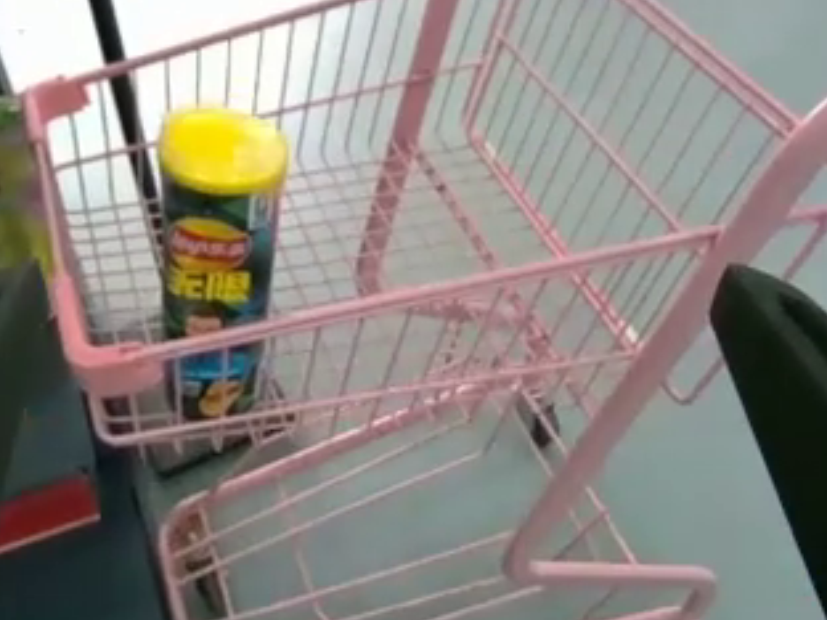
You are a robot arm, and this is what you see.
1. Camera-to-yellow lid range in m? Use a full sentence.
The range from the camera to the yellow lid is 0.450 metres.
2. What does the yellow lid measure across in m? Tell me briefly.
In reality, the yellow lid is 0.067 metres wide.
